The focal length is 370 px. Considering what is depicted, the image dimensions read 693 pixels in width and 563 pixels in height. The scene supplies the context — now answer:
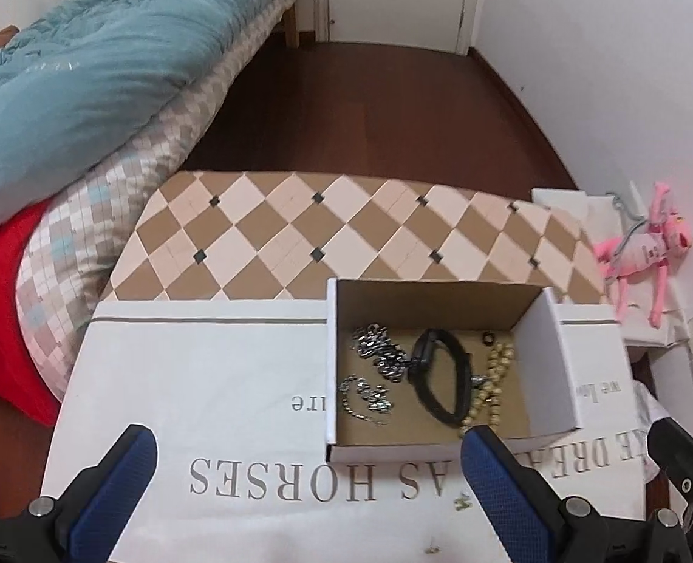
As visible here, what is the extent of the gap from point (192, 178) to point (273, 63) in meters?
1.66

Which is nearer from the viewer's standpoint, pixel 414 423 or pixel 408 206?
pixel 414 423

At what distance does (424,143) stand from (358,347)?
1178 mm

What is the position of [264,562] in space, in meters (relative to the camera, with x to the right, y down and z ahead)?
(-0.054, 0.201, 0.207)

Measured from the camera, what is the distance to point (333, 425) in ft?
0.67

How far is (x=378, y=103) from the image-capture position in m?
1.47

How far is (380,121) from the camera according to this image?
137.6 cm

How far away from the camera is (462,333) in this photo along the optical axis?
1.074ft

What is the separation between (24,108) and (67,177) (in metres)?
0.12

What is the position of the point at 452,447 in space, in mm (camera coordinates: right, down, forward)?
(70, 104, 214)

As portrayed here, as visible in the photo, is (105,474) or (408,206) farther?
(408,206)

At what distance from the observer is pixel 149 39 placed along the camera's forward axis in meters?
0.44

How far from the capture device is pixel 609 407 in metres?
0.29

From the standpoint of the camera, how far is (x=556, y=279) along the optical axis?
37.8cm

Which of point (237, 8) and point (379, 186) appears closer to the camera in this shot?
point (379, 186)

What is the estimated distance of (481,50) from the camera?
1834mm

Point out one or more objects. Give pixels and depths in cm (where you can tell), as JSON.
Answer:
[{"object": "white printed cloth", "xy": [207, 387], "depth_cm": 28.5}, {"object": "black band", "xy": [441, 384]}, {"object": "wooden bead bracelet", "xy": [486, 387]}, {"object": "blue duvet", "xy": [31, 119], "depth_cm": 30.1}, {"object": "open cardboard box", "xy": [553, 368], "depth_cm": 25.5}, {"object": "checked table", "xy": [304, 235], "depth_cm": 38.8}]

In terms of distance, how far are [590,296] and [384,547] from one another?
1.127ft
